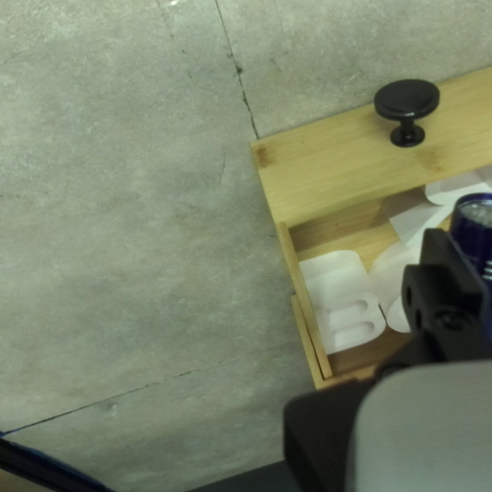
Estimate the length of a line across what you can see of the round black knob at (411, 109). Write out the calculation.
Actual span: about 2.5 cm
Opposite edges: (392, 119), (439, 96)
Span in the image = sqrt((439 - 392)^2 + (119 - 96)^2) = 52 px
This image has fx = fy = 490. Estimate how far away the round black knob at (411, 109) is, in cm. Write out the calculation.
Depth = focal length * actual span / span in the image = 490 * 2.5 / 52 = 23.6 cm
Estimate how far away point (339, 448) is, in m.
0.09
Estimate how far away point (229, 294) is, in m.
0.38
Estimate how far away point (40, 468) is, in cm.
49.3
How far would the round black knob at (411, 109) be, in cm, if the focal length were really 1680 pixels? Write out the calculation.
Depth = focal length * actual span / span in the image = 1680 * 2.5 / 52 = 80.8 cm
